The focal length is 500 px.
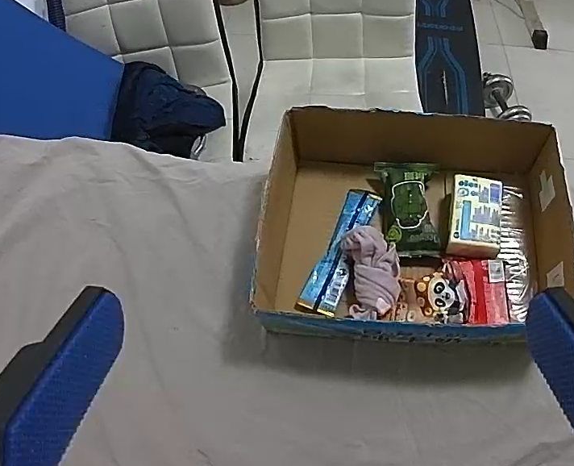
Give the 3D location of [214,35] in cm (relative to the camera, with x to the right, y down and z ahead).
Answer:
(-18.0, -46.2, 109.5)

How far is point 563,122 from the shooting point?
153.3 centimetres

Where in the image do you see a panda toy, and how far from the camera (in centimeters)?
(440,295), 51.7 centimeters

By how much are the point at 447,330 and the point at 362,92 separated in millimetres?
812

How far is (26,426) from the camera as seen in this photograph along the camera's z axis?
7.8 centimetres

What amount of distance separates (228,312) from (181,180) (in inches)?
8.18

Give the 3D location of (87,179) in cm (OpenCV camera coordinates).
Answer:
(-29.9, -7.1, 69.3)

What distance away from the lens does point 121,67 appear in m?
1.073

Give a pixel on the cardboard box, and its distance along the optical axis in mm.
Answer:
[553, 194], 511 mm

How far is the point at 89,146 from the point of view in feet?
2.366

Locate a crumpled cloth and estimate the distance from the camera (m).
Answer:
(372, 268), 0.542 m

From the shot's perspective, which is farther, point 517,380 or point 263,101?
point 263,101

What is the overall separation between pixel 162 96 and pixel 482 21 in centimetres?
146.7

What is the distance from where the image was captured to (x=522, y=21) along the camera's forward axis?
181.6 cm

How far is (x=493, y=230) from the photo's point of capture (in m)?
0.531

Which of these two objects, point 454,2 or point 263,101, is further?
point 454,2

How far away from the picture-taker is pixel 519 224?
1.869 ft

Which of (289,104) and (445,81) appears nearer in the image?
(289,104)

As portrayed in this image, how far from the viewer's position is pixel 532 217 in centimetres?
57.0

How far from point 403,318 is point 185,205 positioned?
323mm

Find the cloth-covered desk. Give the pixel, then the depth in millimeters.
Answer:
(190, 404), 536 millimeters
